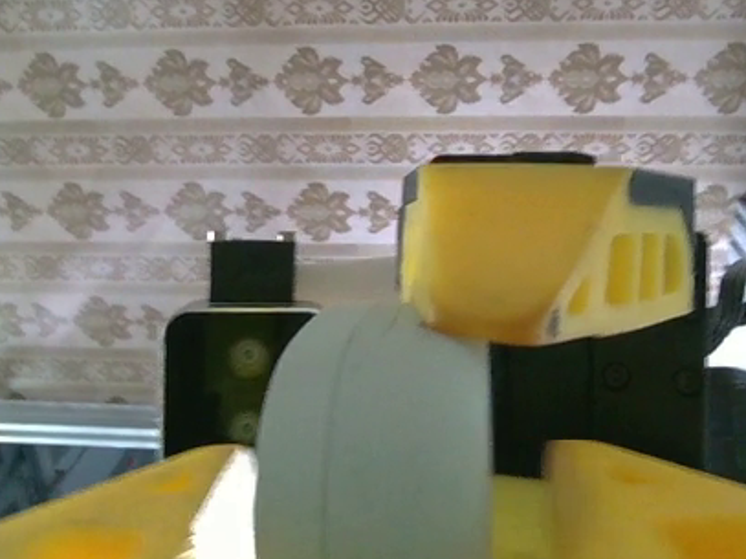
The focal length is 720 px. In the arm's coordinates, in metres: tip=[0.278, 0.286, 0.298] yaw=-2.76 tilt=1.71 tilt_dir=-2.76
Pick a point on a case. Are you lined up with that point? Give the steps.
Case: at (378, 482)
Going straight down, the gripper lands: right of the image
Error right in the image ≈ -0.010 m
Error up in the image ≈ -0.008 m
Image right, in the arm's axes = (cos(yaw), sin(yaw)) = (cos(-2.76), sin(-2.76)) = (-0.928, -0.372)
Image up, in the arm's axes = (-sin(yaw), cos(yaw)) = (0.372, -0.928)
Move = error right × image right + error up × image up = -0.010 × (-0.928, -0.372) + (-0.008) × (0.372, -0.928) = (0.006, 0.011) m
New position = tip + move = (0.278, 0.286) + (0.006, 0.011) = (0.284, 0.297) m
Distance to move = √(0.006² + 0.011²) = 0.013 m
Lined up (within 0.02 m)? 0.013 < 0.02, so yes
